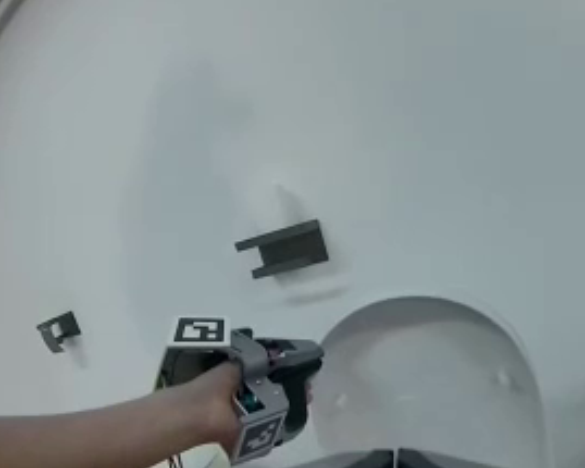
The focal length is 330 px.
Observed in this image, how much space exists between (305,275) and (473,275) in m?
0.390

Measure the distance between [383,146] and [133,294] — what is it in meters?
0.903

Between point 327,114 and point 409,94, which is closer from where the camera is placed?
point 409,94

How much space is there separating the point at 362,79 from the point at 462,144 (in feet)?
0.831

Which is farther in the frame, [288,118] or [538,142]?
[288,118]

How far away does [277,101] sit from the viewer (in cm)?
77.0

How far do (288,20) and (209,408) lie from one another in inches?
31.27

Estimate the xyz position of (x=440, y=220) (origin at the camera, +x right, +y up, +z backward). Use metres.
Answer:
(0.302, 0.034, -0.638)

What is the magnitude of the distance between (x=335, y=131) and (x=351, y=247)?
0.256m

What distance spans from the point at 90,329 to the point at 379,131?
128.2 centimetres

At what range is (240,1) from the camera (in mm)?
787

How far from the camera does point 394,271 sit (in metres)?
0.695

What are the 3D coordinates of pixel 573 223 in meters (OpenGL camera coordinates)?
(0.555, 0.045, -0.511)

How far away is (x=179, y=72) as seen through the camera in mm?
887

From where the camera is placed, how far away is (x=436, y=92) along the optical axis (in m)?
0.614

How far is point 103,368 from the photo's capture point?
1.265m

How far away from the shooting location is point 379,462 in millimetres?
83

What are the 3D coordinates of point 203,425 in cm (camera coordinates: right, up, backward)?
(-9.0, -17.0, -27.8)

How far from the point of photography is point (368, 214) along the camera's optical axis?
70.6cm

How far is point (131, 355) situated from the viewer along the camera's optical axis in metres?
1.154

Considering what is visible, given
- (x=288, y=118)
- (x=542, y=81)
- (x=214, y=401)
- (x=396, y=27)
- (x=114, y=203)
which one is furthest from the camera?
(x=114, y=203)

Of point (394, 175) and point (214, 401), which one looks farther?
point (394, 175)

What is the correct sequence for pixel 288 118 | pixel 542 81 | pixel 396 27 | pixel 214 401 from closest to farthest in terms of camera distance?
pixel 214 401, pixel 542 81, pixel 396 27, pixel 288 118
